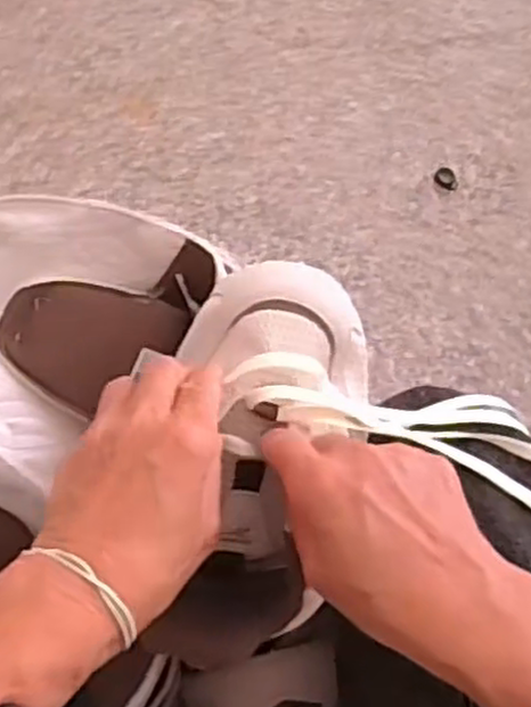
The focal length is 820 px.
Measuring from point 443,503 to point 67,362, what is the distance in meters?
0.223

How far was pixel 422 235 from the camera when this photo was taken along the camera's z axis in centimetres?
104.7

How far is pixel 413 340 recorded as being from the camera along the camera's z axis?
3.265 ft

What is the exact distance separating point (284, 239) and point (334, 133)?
17.9 cm

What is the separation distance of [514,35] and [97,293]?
94.2cm

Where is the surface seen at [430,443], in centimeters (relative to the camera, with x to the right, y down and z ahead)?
(8.7, 4.8, 43.7)

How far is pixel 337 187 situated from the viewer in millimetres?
1065

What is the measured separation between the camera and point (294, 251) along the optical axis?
1.040 metres

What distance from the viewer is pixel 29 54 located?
3.761 ft

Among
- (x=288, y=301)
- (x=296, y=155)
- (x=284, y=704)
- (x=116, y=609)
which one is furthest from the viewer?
(x=296, y=155)

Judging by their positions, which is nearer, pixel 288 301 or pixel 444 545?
pixel 444 545

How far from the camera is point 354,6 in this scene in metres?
1.205

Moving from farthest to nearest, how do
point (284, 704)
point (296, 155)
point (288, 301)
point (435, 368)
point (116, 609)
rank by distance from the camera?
point (296, 155) > point (435, 368) > point (284, 704) > point (288, 301) > point (116, 609)

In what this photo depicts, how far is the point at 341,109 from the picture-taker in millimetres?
1127

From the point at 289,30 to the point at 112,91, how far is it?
0.273 metres

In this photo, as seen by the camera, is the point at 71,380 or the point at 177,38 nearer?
the point at 71,380

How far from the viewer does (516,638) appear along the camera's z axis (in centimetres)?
30.7

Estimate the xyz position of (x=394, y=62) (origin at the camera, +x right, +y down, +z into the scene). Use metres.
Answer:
(0.181, -0.409, 1.159)

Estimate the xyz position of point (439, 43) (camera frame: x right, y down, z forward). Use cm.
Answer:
(24.6, -43.9, 117.4)

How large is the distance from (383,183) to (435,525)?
80.4cm

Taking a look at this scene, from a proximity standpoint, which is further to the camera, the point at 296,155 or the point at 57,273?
the point at 296,155

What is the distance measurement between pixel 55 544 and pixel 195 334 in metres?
0.154

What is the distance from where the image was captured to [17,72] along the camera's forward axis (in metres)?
1.129
